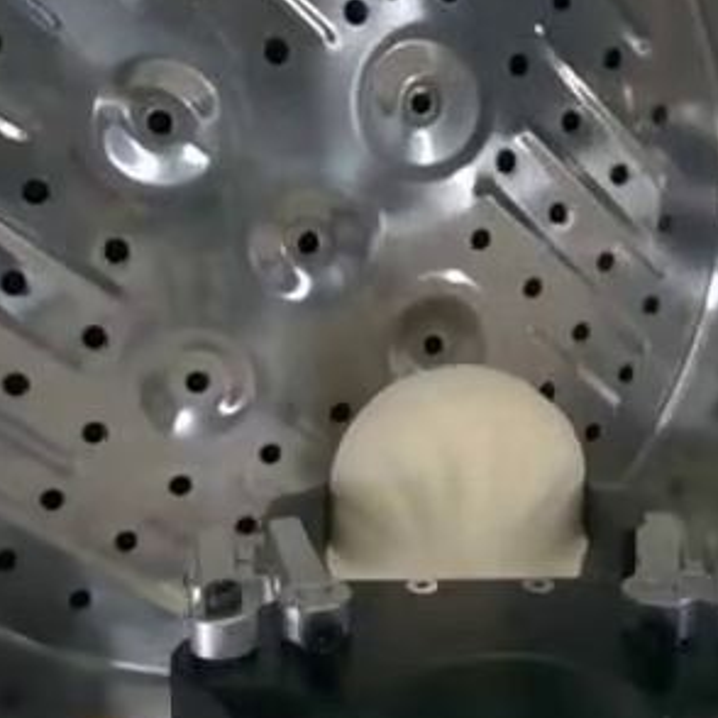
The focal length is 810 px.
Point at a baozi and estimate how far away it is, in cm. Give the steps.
Pixel: (455, 467)
Opposite edges: (331, 477), (585, 471)
Span in the image = √((585 - 331)² + (477 - 471)²) = 254 px
Actual span ≈ 7.1 cm
Distance = focal length · actual span / span in the image = 810 · 7.1 / 254 = 22.6 cm
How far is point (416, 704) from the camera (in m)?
0.128
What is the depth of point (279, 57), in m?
0.218
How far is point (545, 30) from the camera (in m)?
0.238
